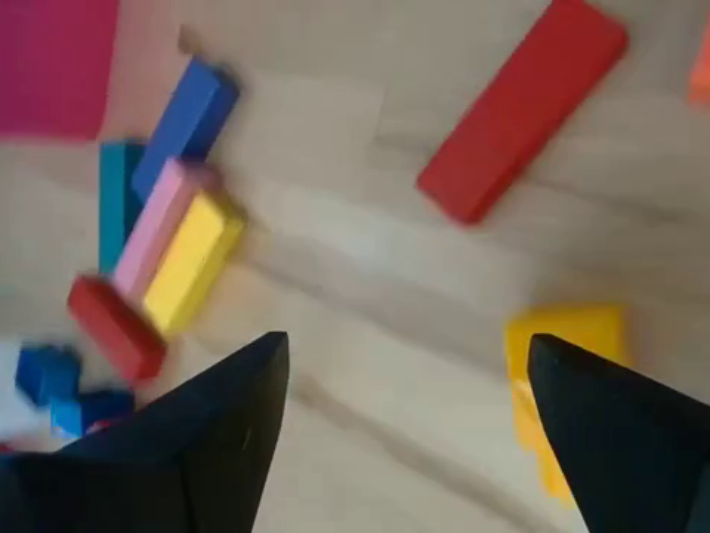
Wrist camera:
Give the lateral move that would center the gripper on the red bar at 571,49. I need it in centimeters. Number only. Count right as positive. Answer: 5.1
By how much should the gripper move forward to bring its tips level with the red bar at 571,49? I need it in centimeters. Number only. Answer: 6.5
